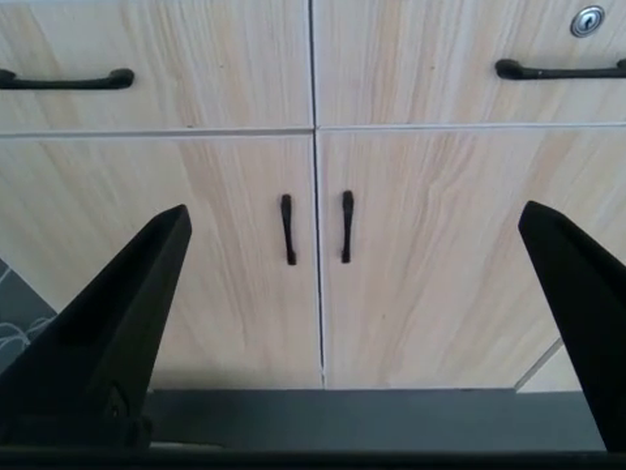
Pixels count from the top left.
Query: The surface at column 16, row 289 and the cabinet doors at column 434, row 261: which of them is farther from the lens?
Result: the surface at column 16, row 289
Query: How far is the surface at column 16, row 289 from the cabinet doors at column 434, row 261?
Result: approx. 1.298 meters
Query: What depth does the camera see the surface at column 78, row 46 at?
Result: approx. 0.314 meters
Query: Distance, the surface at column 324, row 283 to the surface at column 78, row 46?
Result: approx. 0.405 meters
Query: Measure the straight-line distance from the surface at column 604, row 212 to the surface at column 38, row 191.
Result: approx. 0.638 meters
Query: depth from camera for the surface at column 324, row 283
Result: approx. 0.609 meters
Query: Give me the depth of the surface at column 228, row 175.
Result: approx. 0.427 meters
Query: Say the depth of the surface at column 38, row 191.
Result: approx. 0.447 meters
